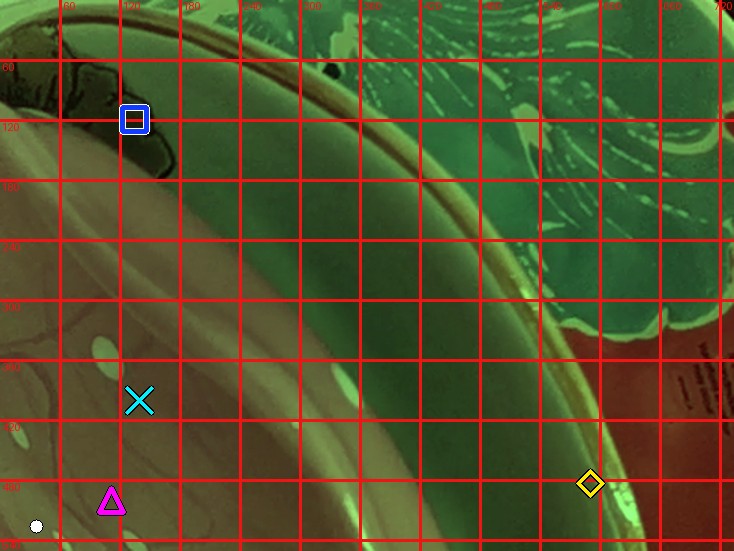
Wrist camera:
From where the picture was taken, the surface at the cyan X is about 9.2 centimetres away.
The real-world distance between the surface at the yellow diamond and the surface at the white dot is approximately 13.2 centimetres.
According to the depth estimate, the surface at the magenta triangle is 11.2 centimetres from the camera.
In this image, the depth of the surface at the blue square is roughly 10.0 centimetres.
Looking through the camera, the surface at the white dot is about 13.9 centimetres away.
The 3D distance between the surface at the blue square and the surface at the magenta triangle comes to 6.8 centimetres.
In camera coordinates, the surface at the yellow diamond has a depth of 7.5 centimetres.
